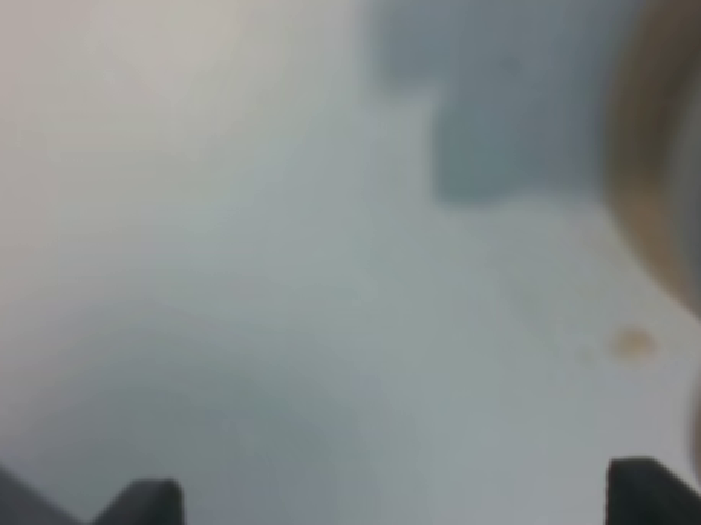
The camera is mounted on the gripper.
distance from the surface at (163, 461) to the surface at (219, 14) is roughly 11 cm
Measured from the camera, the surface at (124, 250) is 21 cm away.
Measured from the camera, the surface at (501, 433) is 23 cm away.
